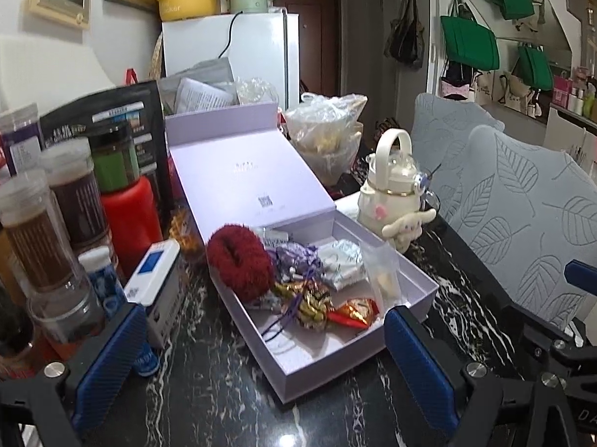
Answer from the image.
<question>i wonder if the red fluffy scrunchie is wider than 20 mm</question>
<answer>Yes.</answer>
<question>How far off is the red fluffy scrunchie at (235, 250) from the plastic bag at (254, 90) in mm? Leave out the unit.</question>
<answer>612</answer>
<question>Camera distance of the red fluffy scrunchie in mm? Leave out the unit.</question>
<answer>355</answer>
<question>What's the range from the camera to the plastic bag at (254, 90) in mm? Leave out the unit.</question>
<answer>811</answer>
